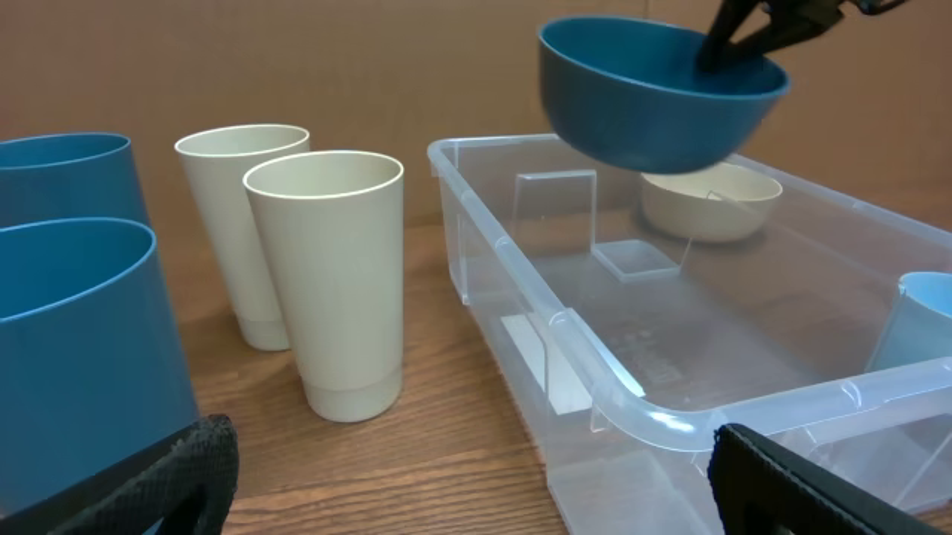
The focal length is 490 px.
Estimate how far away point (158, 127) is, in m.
0.507
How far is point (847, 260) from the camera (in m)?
0.357
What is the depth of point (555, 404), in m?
0.253
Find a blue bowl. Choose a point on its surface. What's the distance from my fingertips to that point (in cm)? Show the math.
Where the fingertips would meet: at (472, 440), depth ≈ 9.5 cm
Blue bowl: at (659, 118), depth ≈ 28.7 cm
Ahead = object depth - fingertip depth = 28.7 - 9.5 = 19.2 cm
Right of the fingertips ≈ 10.9 cm
Down from the fingertips ≈ -12.4 cm
Distance = √(ahead² + right² + down²) = √(19.2² + 10.9² + (-12.4)²) = 25.3 cm
